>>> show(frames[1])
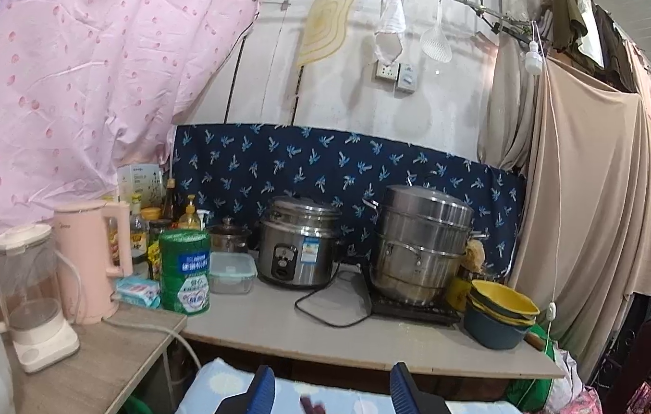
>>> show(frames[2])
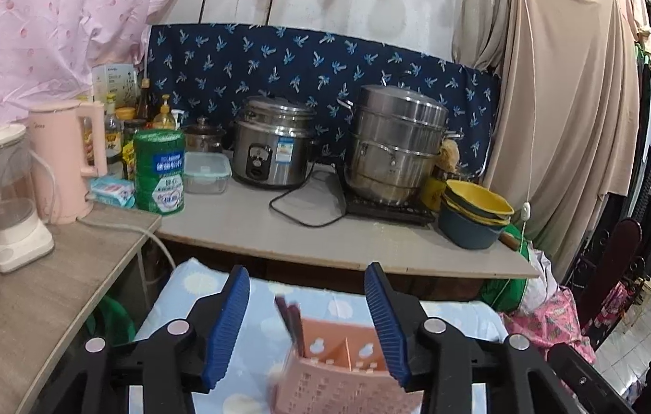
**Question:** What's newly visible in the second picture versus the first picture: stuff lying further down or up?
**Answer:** Down

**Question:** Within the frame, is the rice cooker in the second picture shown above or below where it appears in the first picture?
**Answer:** Above

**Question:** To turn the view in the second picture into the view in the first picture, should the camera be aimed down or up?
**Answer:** Up

